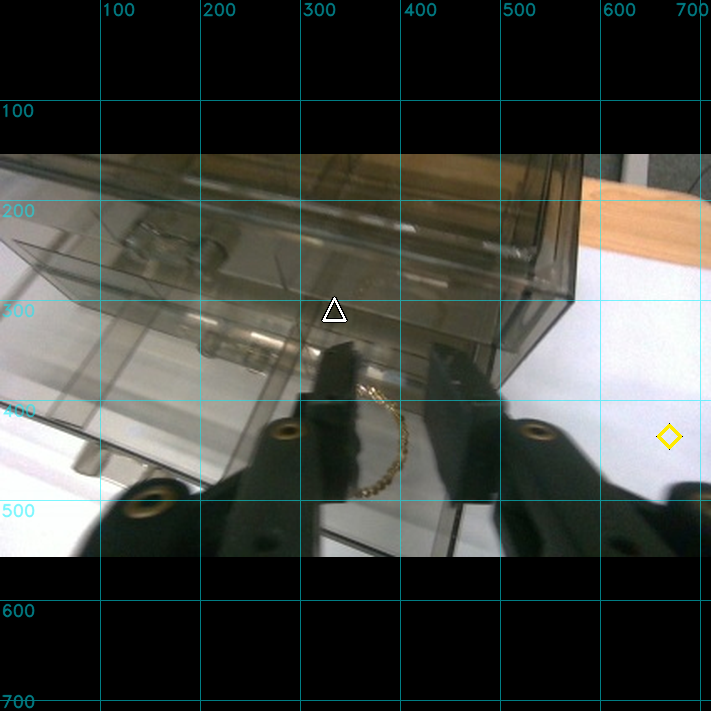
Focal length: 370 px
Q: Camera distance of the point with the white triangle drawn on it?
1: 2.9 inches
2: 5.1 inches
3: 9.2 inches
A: 2
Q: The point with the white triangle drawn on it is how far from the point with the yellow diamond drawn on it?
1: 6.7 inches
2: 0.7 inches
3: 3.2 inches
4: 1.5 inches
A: 1
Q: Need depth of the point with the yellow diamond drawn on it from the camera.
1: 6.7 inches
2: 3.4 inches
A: 1
